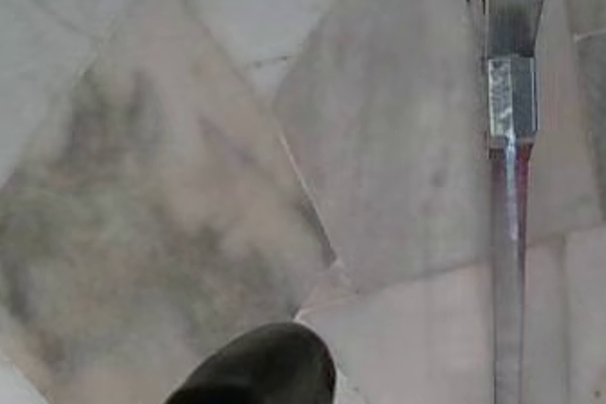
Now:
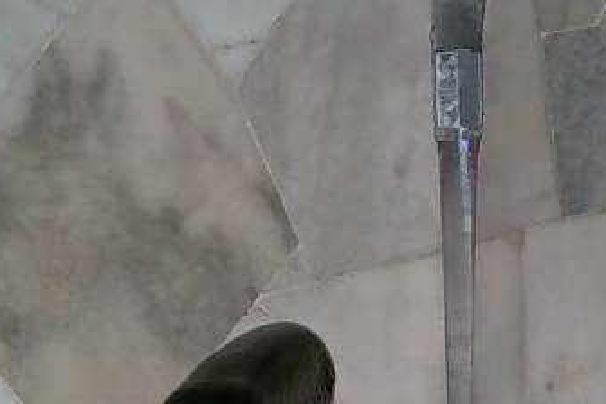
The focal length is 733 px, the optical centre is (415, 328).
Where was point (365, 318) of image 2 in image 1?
[406, 330]
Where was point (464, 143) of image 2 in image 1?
[511, 150]
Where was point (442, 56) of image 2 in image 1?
[494, 63]
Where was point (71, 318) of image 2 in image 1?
[113, 340]
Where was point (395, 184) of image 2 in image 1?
[433, 195]
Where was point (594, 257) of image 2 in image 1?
out of view
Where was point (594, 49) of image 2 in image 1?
out of view
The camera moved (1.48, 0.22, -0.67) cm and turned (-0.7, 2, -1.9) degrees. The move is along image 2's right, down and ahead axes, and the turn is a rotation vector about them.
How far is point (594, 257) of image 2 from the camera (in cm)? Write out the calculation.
In image 1: out of view, so can't triangulate
Depth: about 64.6 cm
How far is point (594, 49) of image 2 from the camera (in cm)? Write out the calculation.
In image 1: out of view, so can't triangulate
Depth: about 65.3 cm
